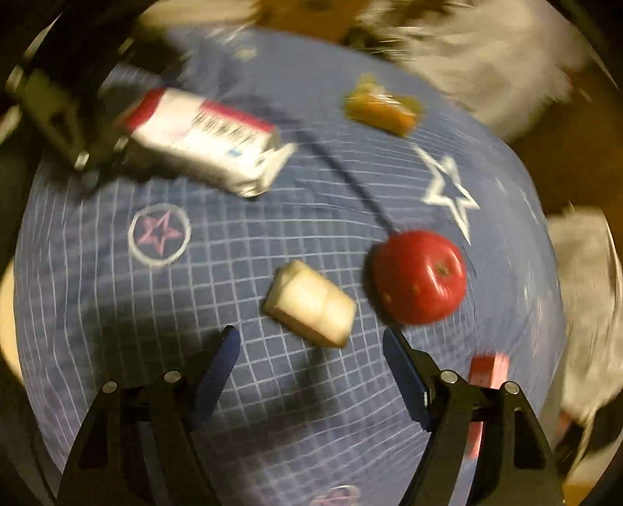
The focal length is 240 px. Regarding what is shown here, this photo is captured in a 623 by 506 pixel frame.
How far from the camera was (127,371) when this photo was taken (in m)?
0.132

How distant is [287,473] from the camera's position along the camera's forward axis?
6.13 inches

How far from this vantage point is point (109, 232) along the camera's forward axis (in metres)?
0.149

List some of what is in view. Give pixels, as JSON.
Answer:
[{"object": "pale cream block", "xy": [311, 304]}]

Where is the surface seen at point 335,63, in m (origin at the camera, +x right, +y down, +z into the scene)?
(0.042, -0.344, 0.294)

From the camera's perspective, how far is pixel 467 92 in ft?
2.624

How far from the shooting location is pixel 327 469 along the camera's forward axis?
16.8 cm

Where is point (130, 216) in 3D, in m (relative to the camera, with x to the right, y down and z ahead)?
(-0.155, -0.043, 0.160)

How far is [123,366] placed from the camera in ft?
0.432

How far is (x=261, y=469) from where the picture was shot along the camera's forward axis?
150 mm

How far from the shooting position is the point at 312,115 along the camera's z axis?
248 mm

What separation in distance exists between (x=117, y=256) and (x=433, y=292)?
28.0 cm
